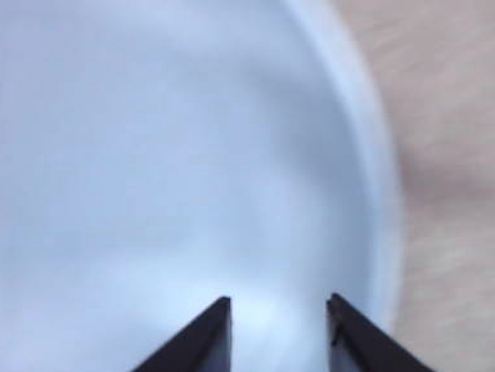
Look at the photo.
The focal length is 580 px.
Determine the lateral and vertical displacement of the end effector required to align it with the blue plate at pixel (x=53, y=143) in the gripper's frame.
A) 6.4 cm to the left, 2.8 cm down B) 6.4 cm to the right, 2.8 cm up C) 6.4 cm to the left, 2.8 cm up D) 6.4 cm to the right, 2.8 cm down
C
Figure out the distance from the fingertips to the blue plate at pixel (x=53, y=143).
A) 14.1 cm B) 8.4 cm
B
